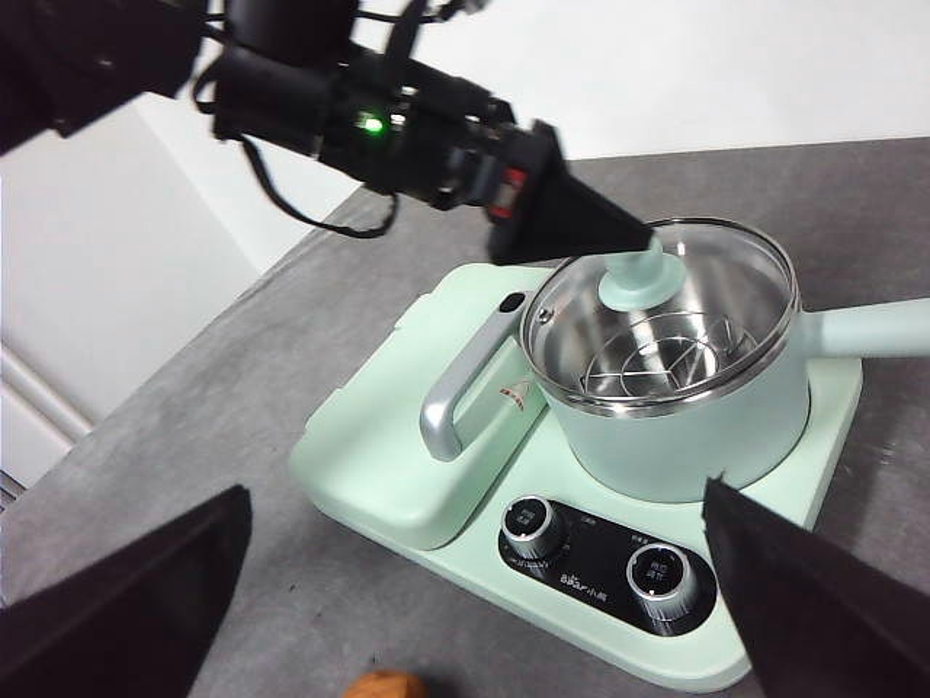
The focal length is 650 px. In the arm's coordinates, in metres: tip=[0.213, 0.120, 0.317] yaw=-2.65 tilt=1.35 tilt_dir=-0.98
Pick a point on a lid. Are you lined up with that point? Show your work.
Lid: pixel (666, 338)
Spot straight below the gripper: below the picture
Error right in the picture ~ 0.052 m
Error up in the picture ~ 0.230 m
Picture right, in the arm's axes = (cos(yaw), sin(yaw)) = (cos(-2.65), sin(-2.65)) = (-0.882, -0.472)
Picture up, in the arm's axes = (-sin(yaw), cos(yaw)) = (0.472, -0.882)
Move = error right * picture right + error up * picture up = 0.052 * (-0.882, -0.472) + 0.230 * (0.472, -0.882) = (0.063, -0.227) m
Target = tip + move = (0.213, 0.120) + (0.063, -0.227) = (0.276, -0.107) m
Length of the move = sqrt(0.063**2 + (-0.227)**2) = 0.236 m
Lined up (within 0.02 m)? 0.236 >= 0.02, so no
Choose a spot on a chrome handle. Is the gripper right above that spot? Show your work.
Chrome handle: pixel (438, 410)
Spot straight below the gripper: below the picture
Error right in the picture ~ -0.101 m
Error up in the picture ~ 0.248 m
Picture right, in the arm's axes = (cos(yaw), sin(yaw)) = (cos(-2.65), sin(-2.65)) = (-0.882, -0.472)
Picture up, in the arm's axes = (-sin(yaw), cos(yaw)) = (0.472, -0.882)
Move = error right * picture right + error up * picture up = -0.101 * (-0.882, -0.472) + 0.248 * (0.472, -0.882) = (0.206, -0.171) m
Target = tip + move = (0.213, 0.120) + (0.206, -0.171) = (0.419, -0.051) m
Length of the move = sqrt(0.206**2 + (-0.171)**2) = 0.268 m
Lined up (within 0.02 m)? 0.268 >= 0.02, so no
